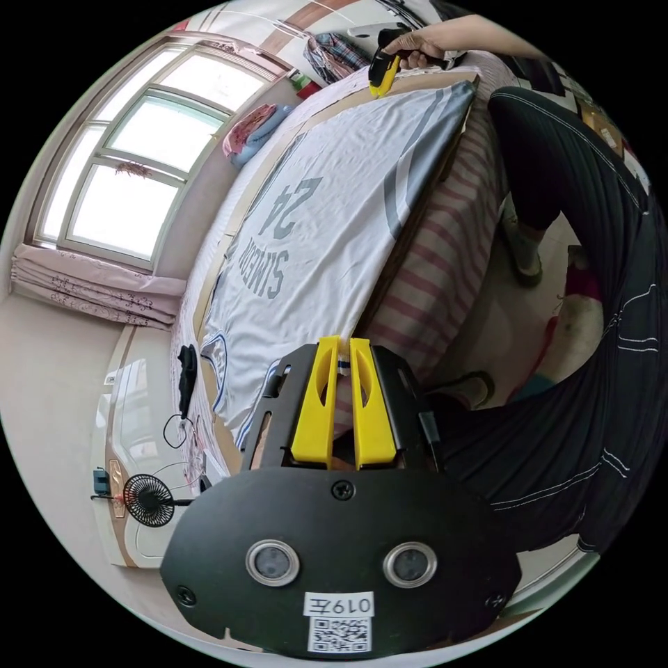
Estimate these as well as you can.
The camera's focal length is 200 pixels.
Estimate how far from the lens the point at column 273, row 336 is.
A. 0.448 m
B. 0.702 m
A
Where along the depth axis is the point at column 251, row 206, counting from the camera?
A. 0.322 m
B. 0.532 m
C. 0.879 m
C
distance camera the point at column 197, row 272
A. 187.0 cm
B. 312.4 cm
A
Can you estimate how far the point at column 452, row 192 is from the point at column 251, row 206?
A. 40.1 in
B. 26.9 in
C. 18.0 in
A
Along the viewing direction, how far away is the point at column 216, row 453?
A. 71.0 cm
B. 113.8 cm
A
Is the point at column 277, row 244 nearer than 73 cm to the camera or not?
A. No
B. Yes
B
